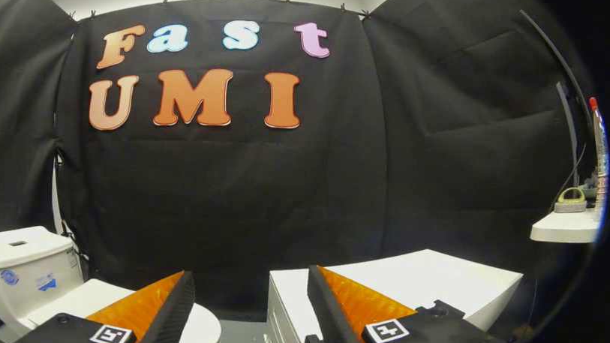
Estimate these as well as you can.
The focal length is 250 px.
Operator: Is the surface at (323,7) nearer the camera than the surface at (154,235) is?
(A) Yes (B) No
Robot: (B) No
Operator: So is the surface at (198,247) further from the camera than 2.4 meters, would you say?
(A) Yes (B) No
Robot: (B) No
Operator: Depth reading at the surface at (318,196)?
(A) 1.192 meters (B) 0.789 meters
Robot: (A) 1.192 meters
